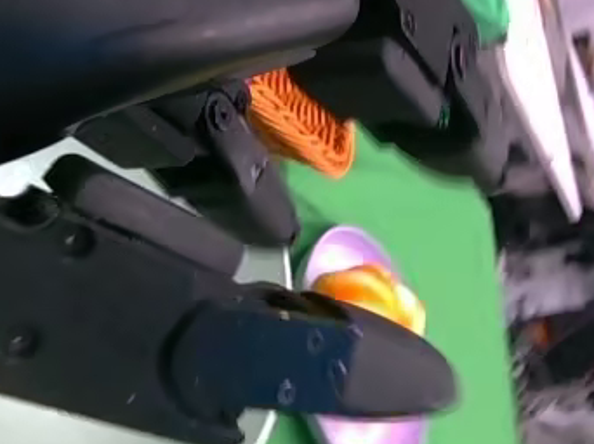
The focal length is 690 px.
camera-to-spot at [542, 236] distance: 2.2 m
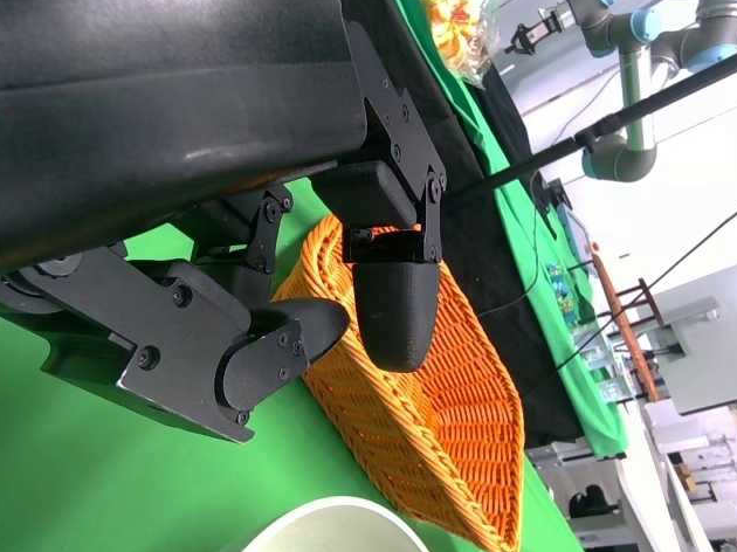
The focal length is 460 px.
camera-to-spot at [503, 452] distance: 0.4 m
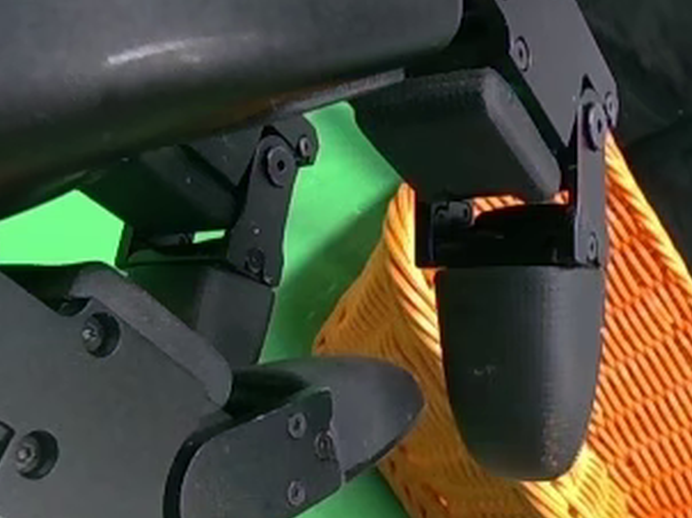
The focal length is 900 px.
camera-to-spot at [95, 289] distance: 0.1 m
